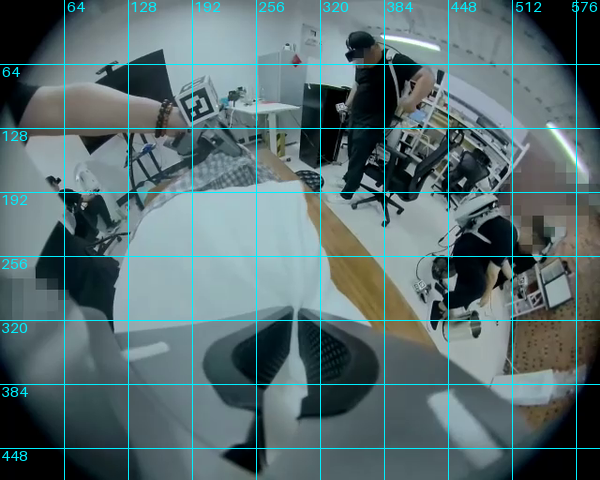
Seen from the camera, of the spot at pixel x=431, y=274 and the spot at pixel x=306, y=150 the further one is the spot at pixel x=306, y=150.
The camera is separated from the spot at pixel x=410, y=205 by 5 feet.
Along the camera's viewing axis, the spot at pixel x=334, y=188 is 5 feet out.
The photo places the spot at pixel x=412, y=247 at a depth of 4 feet.
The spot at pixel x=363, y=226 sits 4 feet from the camera.
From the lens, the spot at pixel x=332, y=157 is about 6 feet away.
